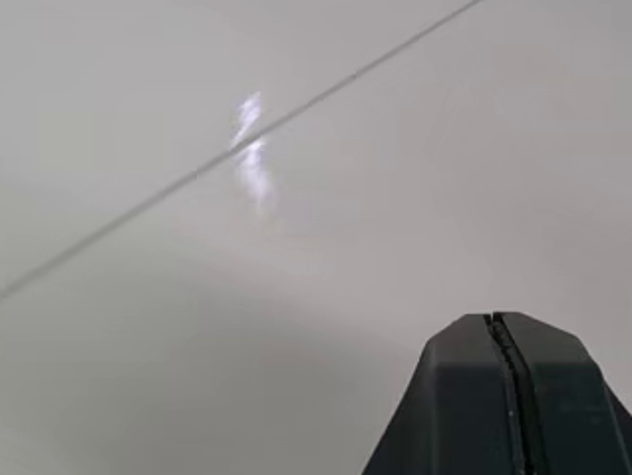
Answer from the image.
**Distance from the point at [583, 434] to the point at [438, 58] in cm?**
20.1

**What's the range from the camera to the point at [567, 364] in cm?**
7.3

**How far does the point at [601, 460] lie from the point of view of this shot in cm?**
6.2

**Which one is more in the foreground, the point at [583, 434] or the point at [438, 58]?**
point at [583, 434]

**Estimate the camera's range to the point at [585, 444]. Answer in cm.**
6.4

**Verify: the point at [388, 86] has smaller depth from the camera than the point at [511, 472].**
nope

**Distance between the point at [388, 86] and the point at [567, 364] please
Answer in cm.**
17.9

